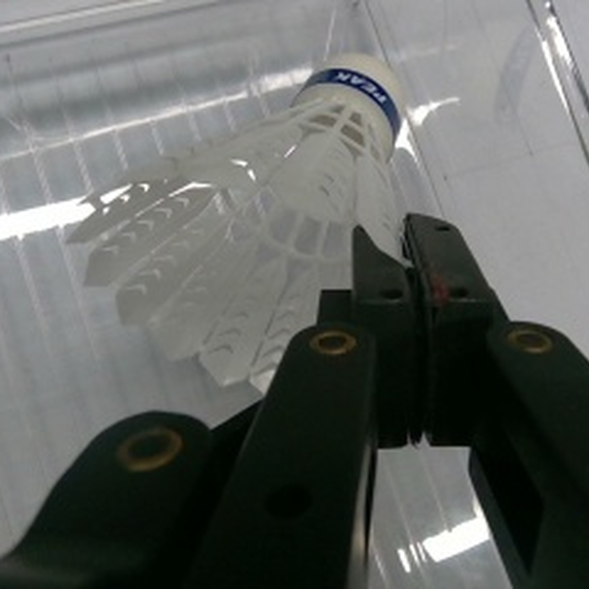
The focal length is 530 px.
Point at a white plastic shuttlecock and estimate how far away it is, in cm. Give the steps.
Pixel: (219, 229)
Opposite edges: (124, 320), (385, 173)
Apparent span = √((385 − 124)² + (320 − 173)²) = 300 px
Actual span ≈ 7.4 cm
Depth = focal length × actual span ÷ apparent span = 530 × 7.4 ÷ 300 = 13.1 cm
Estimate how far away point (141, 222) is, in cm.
12.9
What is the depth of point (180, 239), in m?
0.129
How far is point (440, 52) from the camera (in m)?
0.167
